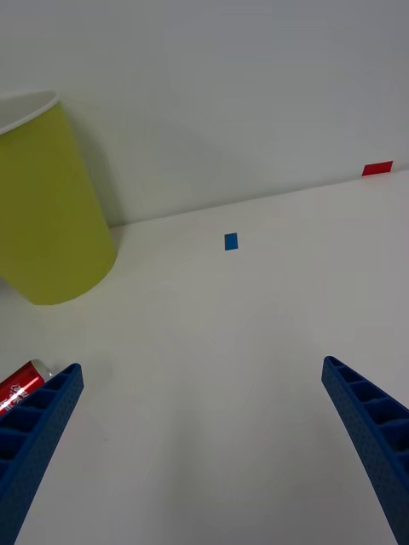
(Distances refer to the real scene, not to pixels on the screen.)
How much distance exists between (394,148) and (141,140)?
1.270 ft

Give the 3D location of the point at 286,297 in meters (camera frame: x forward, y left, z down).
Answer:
(0.391, -0.100, 0.026)

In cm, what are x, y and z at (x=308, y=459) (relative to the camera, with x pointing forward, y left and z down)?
(26.4, -8.6, 14.7)

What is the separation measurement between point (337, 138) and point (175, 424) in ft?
1.49

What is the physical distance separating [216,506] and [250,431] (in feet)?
0.21

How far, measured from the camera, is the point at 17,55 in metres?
0.41

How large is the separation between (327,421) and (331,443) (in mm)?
17

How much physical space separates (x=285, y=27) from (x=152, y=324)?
39.3 centimetres

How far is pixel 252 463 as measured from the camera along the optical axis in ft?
0.89

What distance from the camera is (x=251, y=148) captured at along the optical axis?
0.51 m

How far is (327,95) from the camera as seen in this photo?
1.496 ft

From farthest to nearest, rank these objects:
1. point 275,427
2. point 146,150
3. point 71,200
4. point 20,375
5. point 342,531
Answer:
point 146,150 → point 71,200 → point 20,375 → point 275,427 → point 342,531

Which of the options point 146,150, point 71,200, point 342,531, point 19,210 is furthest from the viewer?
point 146,150

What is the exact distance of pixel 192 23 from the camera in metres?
0.40

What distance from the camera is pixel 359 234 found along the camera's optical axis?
443 millimetres

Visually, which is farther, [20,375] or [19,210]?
[19,210]

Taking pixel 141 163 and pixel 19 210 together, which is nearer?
pixel 19 210

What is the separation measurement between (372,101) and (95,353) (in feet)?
1.64

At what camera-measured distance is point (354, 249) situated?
1.397 feet

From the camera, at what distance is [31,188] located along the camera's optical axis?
356mm

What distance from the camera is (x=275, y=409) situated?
0.980 ft

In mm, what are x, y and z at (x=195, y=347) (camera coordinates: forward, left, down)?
(366, 6, 79)

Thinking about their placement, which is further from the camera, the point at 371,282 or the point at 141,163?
the point at 141,163
